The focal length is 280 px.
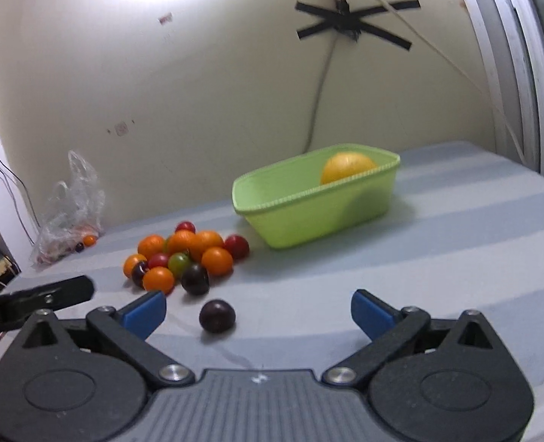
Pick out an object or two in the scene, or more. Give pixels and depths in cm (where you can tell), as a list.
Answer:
- light green rectangular plastic basin (283, 213): 23.9 cm
- small orange fruit (89, 240): 55.8 cm
- cream wall (207, 76): 46.5 cm
- crumpled clear plastic bag (71, 209)

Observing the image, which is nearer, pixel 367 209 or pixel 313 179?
pixel 367 209

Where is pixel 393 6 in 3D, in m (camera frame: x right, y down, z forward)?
(0.215, -0.370, 0.346)

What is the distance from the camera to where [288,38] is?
1.353ft

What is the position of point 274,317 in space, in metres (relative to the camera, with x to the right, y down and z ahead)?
(0.002, 0.067, 0.186)

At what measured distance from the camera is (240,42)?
42.7 cm

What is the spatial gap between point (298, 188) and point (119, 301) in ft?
0.92

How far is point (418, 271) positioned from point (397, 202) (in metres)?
0.12

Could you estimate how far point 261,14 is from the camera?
1.305 feet

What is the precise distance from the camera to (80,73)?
1.594ft

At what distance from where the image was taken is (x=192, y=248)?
0.28 metres

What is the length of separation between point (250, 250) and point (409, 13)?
1.583 feet

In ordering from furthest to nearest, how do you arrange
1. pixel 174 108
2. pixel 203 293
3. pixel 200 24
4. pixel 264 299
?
1. pixel 174 108
2. pixel 200 24
3. pixel 203 293
4. pixel 264 299

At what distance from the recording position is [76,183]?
569 millimetres

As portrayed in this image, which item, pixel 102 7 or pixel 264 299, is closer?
pixel 264 299

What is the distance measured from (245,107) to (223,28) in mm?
162

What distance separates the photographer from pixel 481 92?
0.38 meters

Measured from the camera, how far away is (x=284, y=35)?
1.347ft
